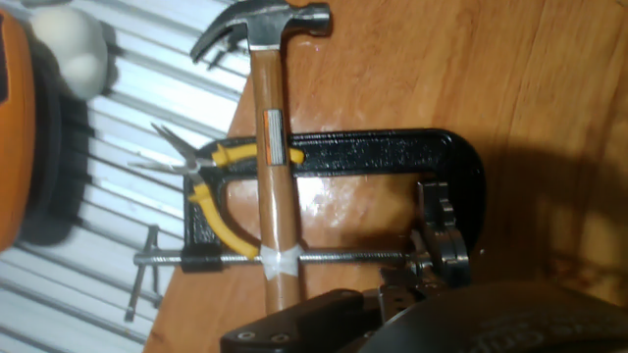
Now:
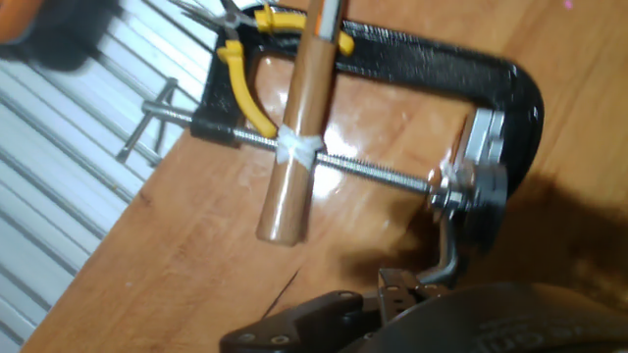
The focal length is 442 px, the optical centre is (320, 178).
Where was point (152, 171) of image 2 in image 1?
[157, 310]
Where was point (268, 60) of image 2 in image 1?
[233, 186]
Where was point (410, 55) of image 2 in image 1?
[354, 148]
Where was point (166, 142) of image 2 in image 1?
[162, 282]
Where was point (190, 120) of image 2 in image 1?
[179, 259]
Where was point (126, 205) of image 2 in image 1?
[142, 346]
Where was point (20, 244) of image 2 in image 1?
out of view
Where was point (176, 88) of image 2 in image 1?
[158, 232]
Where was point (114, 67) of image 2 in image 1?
[98, 229]
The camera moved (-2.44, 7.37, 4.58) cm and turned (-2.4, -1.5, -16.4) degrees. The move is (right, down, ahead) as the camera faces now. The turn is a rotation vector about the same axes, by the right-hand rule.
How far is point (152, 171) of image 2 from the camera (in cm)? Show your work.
Match in image 1: (157, 310)
Lens distortion: small
With the camera's turn undone = (157, 310) rotated by (2.4, 1.5, 16.4) degrees = (144, 241)
Disparity in y = 241 - 171 = 70 px
Pixels from centre = 241 - 178 = 63 px
Depth = (focal length * move down - pixels from centre * move ahead) / disparity = (442 * 7.37 - 63 * 4.58) / 70 = (3257.54 - 288.54) / 70 = 2969 / 70 = 42.4 cm
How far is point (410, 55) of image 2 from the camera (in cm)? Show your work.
Match in image 1: (354, 148)
Lens distortion: small
With the camera's turn undone = (354, 148) rotated by (2.4, 1.5, 16.4) degrees = (375, 142)
Disparity in y = 142 - 55 = 87 px
Pixels from centre = 142 - 178 = -36 px
Depth = (focal length * move down - pixels from centre * move ahead) / disparity = (442 * 7.37 - (-36) * 4.58) / 87 = (3257.54 - (-164.88)) / 87 = 3422.42 / 87 = 39.3 cm
